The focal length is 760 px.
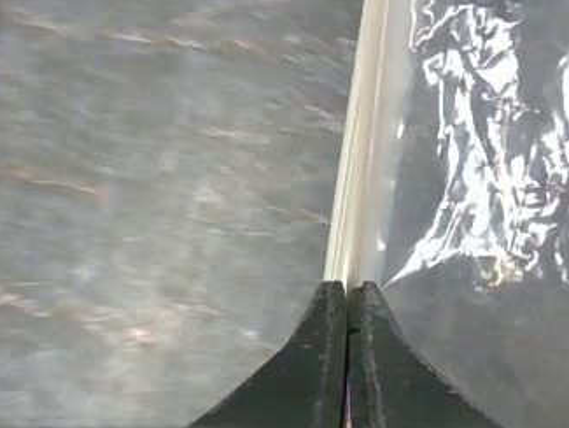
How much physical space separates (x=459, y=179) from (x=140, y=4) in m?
0.110

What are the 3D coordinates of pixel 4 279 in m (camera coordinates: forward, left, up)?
(0.242, 0.086, -0.020)

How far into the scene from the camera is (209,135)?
0.229m

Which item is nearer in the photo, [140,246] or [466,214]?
[466,214]

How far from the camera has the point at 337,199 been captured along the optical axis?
8.63 inches

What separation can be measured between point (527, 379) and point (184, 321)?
3.97 inches

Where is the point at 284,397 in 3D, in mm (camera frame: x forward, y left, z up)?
(89, 0, -21)

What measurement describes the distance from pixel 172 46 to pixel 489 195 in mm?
104

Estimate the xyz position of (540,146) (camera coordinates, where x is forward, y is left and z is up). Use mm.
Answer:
(204, -71, 19)

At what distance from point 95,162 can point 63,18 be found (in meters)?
0.046

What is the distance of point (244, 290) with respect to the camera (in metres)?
0.225

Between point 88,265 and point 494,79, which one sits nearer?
point 494,79

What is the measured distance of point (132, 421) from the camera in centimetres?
23.2

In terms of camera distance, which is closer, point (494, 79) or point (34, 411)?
point (494, 79)

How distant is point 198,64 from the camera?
0.755 ft

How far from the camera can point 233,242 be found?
0.226m

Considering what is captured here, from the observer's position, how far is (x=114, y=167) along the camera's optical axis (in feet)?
0.771

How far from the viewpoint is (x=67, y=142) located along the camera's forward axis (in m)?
0.239

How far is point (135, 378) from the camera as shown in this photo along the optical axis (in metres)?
0.232

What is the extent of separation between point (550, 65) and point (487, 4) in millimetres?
25

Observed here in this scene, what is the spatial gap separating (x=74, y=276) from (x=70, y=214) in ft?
0.061
